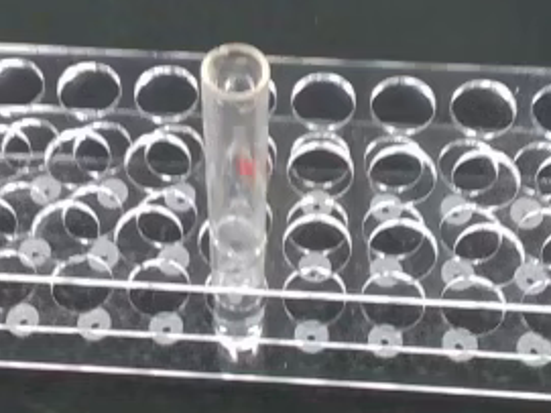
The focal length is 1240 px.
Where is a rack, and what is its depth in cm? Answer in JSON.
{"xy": [281, 214], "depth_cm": 40.6}
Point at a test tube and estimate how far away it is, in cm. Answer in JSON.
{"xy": [238, 184], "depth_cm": 31.9}
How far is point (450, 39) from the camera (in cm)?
47.3
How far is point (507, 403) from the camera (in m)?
0.40
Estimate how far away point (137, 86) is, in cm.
39.2
